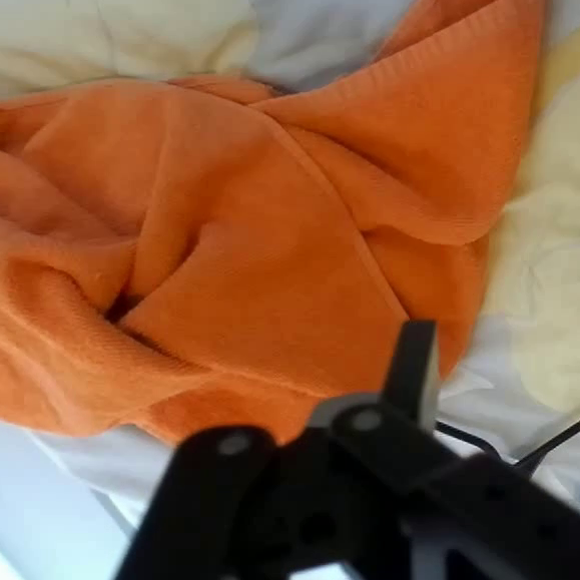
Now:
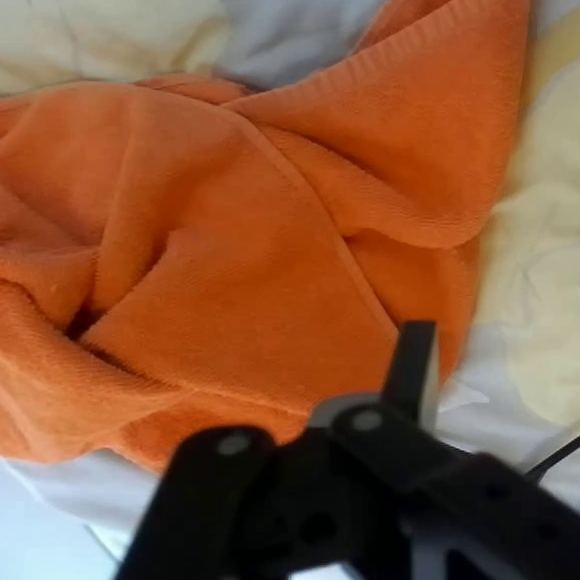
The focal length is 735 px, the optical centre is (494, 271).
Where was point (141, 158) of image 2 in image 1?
[177, 156]
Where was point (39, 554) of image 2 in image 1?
[54, 523]
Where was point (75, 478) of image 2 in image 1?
[100, 451]
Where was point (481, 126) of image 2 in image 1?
[494, 132]
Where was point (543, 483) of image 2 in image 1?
[542, 468]
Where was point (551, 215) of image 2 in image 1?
[557, 216]
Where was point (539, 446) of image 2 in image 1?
[540, 430]
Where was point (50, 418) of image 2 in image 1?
[88, 395]
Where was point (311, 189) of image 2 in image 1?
[332, 186]
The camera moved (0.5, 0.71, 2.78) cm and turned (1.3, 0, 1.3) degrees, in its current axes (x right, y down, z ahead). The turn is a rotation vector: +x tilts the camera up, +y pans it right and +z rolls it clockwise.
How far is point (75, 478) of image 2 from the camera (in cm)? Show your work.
In image 1: (100, 451)
Lens distortion: small
Corrected for the turn = (100, 451) rotated by (-1.3, 0, -1.3) degrees = (102, 478)
Disparity in x = 102 - 75 = 27 px
Pixels from centre = 102 - 494 = -392 px
Depth = (focal length * move right - pixels from centre * move ahead) / disparity = (735 * 0.5 - (-392) * 2.78) / 27 = (367.5 - (-1089.76)) / 27 = 1457.26 / 27 = 54.0 cm
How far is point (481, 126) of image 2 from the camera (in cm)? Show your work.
In image 1: (494, 132)
Lens distortion: small
Corrected for the turn = (494, 132) rotated by (-1.3, 0, -1.3) degrees = (491, 149)
Disparity in y = 149 - 126 = 23 px
Pixels from centre = 149 - 271 = -122 px
Depth = (focal length * move down - pixels from centre * move ahead) / disparity = (735 * 0.71 - (-122) * 2.78) / 23 = (521.85 - (-339.16)) / 23 = 861.01 / 23 = 37.4 cm
